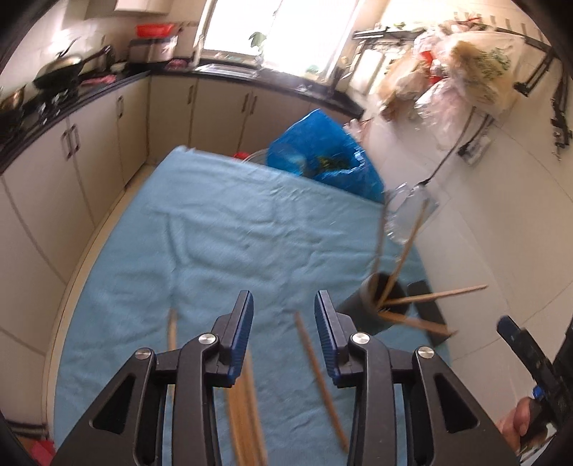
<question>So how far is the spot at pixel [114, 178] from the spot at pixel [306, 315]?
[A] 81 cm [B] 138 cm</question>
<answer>[B] 138 cm</answer>
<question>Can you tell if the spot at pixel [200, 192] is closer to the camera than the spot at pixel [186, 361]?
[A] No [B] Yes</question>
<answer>[A] No</answer>
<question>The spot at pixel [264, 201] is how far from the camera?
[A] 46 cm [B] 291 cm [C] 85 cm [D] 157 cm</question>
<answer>[A] 46 cm</answer>
